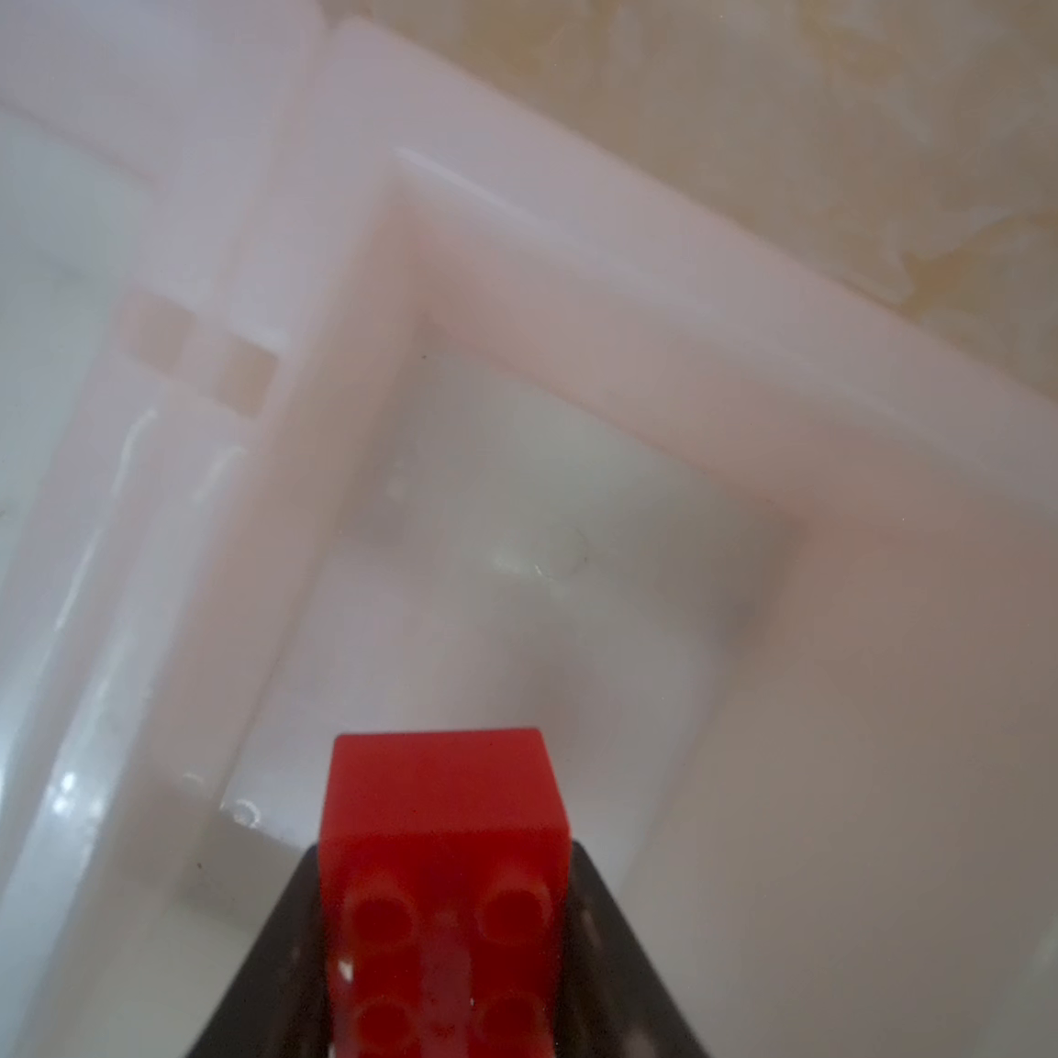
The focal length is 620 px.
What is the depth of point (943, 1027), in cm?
7.8
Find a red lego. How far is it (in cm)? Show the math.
Position in the image: (447, 842)
Edges: (324, 915), (561, 915)
Size in pixels = 561 - 324 = 237 px
Physical size: about 2.9 cm
Depth = focal length * physical size / size in pixels = 620 * 2.9 / 237 = 7.6 cm
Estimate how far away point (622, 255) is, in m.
0.064
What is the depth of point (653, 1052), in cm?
5.8
